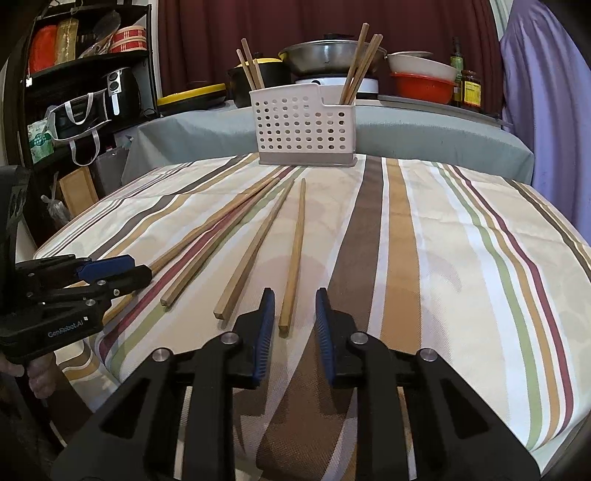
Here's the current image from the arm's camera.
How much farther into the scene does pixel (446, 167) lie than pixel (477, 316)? about 25.0 cm
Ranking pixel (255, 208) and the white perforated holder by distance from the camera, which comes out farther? the white perforated holder
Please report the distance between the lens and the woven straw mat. woven straw mat not visible
